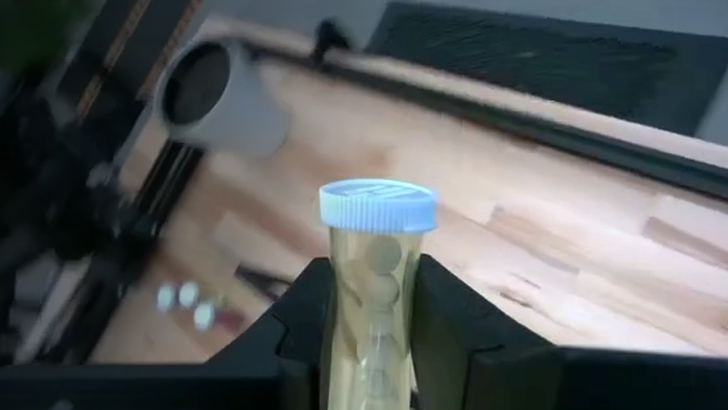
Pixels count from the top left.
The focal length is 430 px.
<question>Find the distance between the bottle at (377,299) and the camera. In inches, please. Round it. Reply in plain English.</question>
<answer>Depth: 4in.</answer>
